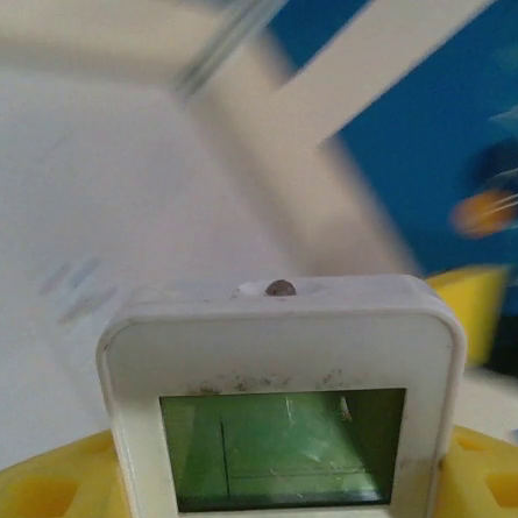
the green screen at pixel [284, 449] major axis length ... 0.037 metres
sensor-to-small dark bulb at pixel [281, 288] distance ... 0.073 metres
distance between the small dark bulb at pixel [281, 288] and the green screen at pixel [284, 449] ... 0.026 metres
